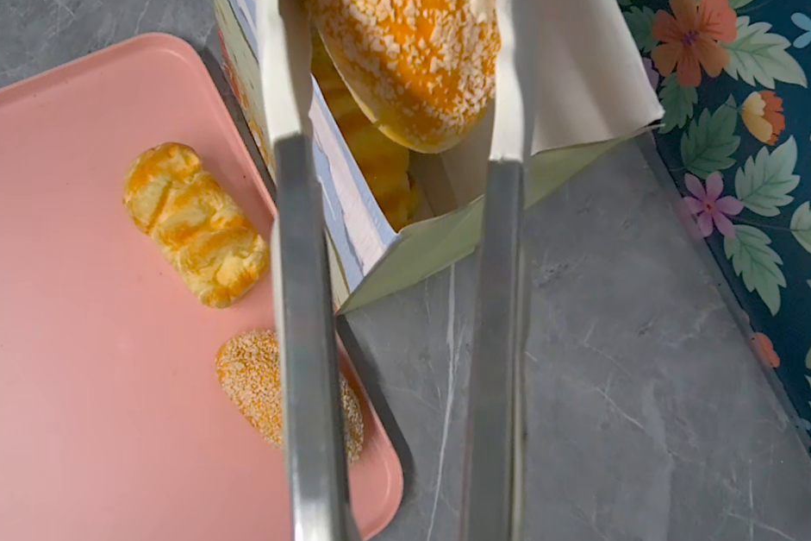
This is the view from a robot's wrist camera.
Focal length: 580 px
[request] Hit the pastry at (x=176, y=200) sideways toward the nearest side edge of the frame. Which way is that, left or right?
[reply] left
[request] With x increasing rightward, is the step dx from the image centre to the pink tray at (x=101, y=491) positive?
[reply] no
